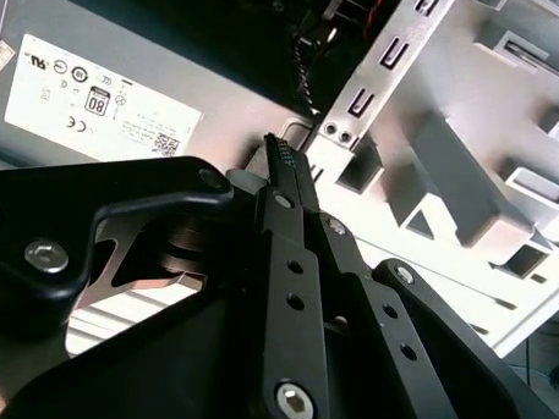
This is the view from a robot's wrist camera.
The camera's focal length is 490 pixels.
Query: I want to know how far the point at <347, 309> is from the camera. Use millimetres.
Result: I'd say 101 mm.
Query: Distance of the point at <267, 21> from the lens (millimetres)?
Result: Maybe 323 mm.
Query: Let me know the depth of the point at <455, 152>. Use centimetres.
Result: 32.7 cm from the camera.
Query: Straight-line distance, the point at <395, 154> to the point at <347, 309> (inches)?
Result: About 12.1 in apart.
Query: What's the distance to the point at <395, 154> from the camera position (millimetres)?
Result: The camera is 391 mm from the point at <395, 154>.
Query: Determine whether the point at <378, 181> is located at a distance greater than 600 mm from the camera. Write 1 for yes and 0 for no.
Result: 0
